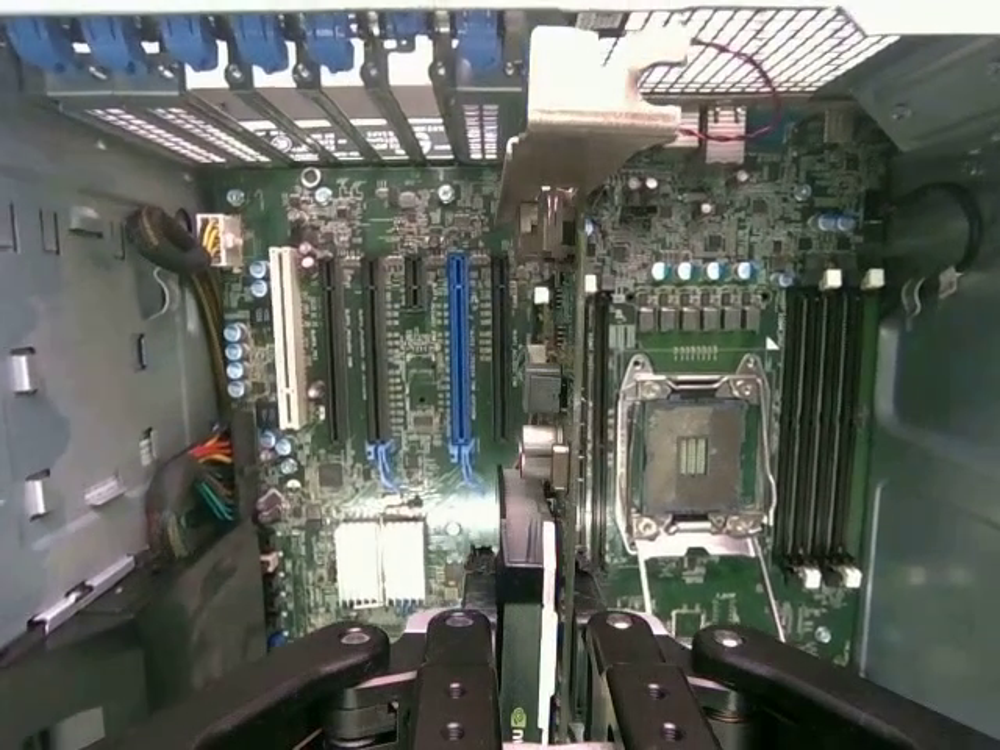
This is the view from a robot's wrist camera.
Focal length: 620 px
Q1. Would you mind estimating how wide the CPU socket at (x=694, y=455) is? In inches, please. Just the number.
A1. 3.0

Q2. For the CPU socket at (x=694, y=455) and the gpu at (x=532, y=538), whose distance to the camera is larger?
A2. CPU socket

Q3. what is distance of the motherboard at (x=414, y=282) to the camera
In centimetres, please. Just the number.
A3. 28.9

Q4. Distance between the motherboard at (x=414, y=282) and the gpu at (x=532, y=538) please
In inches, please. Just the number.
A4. 7.2

